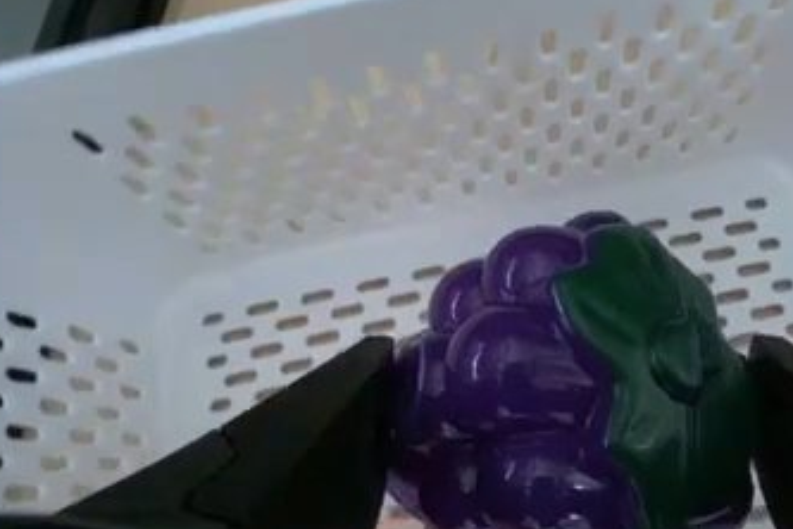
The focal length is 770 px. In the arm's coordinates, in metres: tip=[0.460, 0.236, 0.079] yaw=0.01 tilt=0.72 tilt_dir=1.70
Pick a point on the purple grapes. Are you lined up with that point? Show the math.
Purple grapes: pixel (556, 406)
Where the gripper would land if it went straight down: (576, 371)
Error right in the picture ≈ -0.002 m
Error up in the picture ≈ -0.008 m
Picture right, in the arm's axes = (cos(yaw), sin(yaw)) = (cos(0.01), sin(0.01)) = (1.000, 0.010)
Picture up, in the arm's axes = (-sin(yaw), cos(yaw)) = (-0.010, 1.000)
Move = error right × picture right + error up × picture up = -0.002 × (1.000, 0.010) + (-0.008) × (-0.010, 1.000) = (-0.002, -0.008) m
Target = tip + move = (0.460, 0.236) + (-0.002, -0.008) = (0.458, 0.228) m
Length of the move = √((-0.002)² + (-0.008)²) = 0.008 m
Lined up (within 0.02 m)? 0.008 < 0.02, so yes
